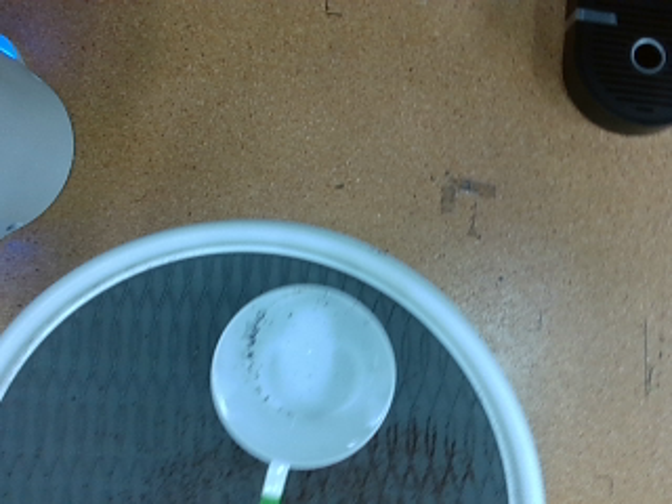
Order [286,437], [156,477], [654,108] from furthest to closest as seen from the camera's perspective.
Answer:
[654,108], [156,477], [286,437]

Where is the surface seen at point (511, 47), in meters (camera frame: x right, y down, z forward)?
(0.137, -0.170, 0.538)

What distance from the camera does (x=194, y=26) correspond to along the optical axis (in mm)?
532

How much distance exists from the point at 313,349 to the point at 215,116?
274 millimetres

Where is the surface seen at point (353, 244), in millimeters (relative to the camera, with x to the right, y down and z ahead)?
(4, -4, 331)

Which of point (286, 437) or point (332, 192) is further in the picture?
point (332, 192)

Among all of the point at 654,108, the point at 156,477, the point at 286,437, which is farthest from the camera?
the point at 654,108

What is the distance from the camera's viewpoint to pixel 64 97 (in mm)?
524

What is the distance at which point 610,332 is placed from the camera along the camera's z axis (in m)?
0.517

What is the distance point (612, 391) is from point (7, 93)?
19.47 inches

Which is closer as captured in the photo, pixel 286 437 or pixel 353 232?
pixel 286 437

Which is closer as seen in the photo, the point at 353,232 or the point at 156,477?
the point at 156,477

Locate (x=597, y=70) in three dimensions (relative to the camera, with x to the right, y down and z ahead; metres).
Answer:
(0.197, -0.142, 0.508)

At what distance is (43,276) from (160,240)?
23.2 cm

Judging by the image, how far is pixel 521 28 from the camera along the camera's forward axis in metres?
0.540

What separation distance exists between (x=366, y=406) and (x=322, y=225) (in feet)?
0.834

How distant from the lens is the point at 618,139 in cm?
53.3

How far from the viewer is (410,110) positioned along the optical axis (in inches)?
20.88

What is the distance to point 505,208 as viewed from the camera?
52.4cm

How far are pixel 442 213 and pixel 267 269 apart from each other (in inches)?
8.87

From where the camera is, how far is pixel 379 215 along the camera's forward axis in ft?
1.710

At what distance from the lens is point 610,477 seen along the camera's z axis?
0.505 meters

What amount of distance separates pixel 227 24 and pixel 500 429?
0.387m
